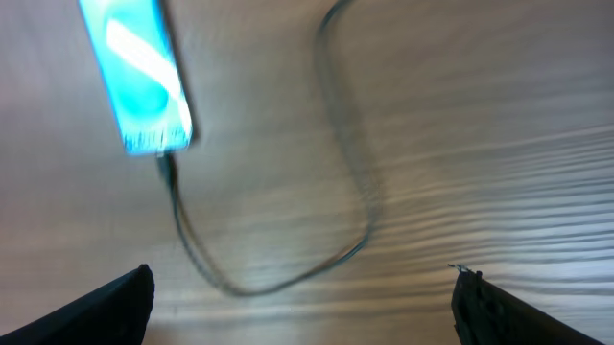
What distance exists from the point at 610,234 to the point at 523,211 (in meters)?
0.064

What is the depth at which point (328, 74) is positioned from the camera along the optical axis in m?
0.241

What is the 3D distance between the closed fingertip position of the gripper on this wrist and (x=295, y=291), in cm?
21.9

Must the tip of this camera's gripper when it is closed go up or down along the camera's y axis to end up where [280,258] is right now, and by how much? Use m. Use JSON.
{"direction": "down", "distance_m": 0.046}

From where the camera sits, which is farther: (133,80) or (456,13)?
(133,80)

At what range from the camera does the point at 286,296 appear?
30.1cm

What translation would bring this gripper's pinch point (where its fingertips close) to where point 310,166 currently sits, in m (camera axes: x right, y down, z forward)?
(0.006, -0.039, 0.168)

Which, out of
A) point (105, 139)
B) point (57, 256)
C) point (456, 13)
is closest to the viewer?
point (456, 13)

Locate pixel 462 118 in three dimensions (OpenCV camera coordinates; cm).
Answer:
(11.9, -4.0, 23.2)

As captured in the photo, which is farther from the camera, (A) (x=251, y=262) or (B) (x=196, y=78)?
(A) (x=251, y=262)

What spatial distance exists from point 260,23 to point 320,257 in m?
0.204

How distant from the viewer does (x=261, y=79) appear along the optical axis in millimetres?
251

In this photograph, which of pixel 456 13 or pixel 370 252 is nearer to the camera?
pixel 456 13

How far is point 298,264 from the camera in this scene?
0.289 meters

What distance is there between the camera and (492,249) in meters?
0.254

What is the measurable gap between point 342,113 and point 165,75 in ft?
0.491

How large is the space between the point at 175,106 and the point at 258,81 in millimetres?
75

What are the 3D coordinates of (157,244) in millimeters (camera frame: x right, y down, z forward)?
(-147, 74, 312)

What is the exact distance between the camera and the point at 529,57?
0.214m

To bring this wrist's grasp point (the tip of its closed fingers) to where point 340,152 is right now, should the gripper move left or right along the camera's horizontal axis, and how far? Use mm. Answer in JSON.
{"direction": "right", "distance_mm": 30}

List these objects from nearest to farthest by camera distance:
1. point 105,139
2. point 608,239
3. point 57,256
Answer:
1. point 608,239
2. point 105,139
3. point 57,256

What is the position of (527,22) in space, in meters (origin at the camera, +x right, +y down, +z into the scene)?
(0.152, -0.102, 0.210)

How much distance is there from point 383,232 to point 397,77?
0.128m

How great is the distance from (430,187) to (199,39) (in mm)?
222

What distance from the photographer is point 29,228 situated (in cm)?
33.7

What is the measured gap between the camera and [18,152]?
1.028 feet

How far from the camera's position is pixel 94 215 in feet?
1.038
